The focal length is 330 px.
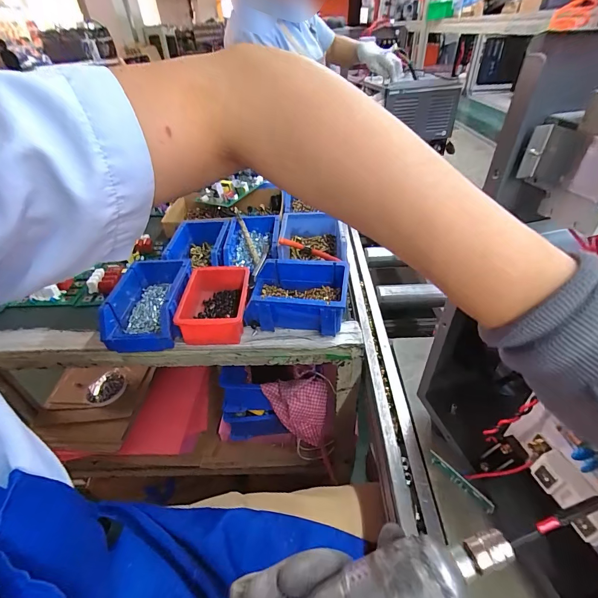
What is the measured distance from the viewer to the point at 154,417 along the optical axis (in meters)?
0.809

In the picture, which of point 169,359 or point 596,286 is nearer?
point 596,286

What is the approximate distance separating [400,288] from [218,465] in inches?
21.76

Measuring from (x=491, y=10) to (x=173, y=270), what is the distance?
1.701 meters

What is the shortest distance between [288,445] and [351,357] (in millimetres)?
389

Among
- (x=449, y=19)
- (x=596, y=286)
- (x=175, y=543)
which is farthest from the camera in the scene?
(x=449, y=19)

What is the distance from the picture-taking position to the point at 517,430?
0.321 metres

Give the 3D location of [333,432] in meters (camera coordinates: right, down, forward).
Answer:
(0.078, 0.302, 0.741)

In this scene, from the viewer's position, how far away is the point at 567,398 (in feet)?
0.518

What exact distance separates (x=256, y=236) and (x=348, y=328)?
1.013ft

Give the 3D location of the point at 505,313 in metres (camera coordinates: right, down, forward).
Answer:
(0.109, 0.008, 0.173)

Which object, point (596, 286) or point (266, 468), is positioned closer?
point (596, 286)

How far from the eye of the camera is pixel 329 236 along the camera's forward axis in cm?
69.9

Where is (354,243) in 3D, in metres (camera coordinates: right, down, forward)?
(0.131, -0.132, 0.779)

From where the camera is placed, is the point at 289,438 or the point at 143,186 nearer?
the point at 143,186

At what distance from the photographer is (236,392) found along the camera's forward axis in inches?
26.04

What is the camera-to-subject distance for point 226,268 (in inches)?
22.74

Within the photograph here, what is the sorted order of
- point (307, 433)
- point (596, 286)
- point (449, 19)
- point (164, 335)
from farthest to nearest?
point (449, 19), point (307, 433), point (164, 335), point (596, 286)

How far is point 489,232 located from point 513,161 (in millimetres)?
122

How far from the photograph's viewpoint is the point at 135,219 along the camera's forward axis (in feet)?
0.643

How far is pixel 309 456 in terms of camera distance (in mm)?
737

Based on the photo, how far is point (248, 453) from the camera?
74.9 cm

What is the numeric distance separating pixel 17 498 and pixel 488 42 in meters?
2.994
